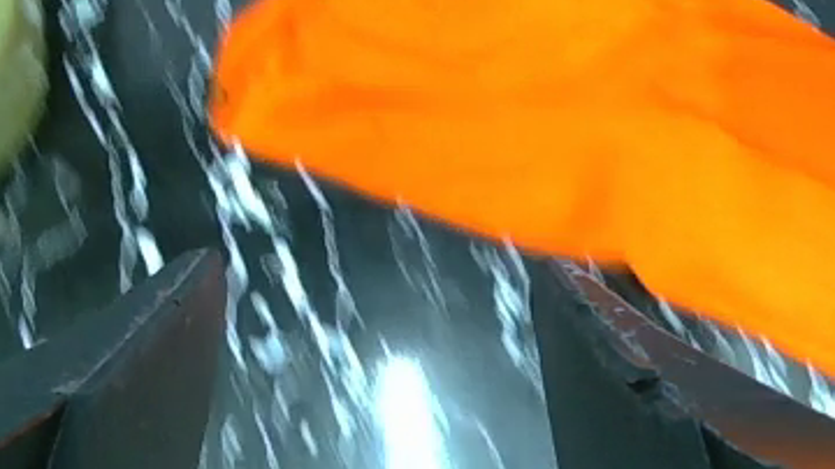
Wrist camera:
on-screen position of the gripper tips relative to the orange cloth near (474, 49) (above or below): below
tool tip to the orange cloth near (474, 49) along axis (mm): 290
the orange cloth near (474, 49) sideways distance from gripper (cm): 4.7 right
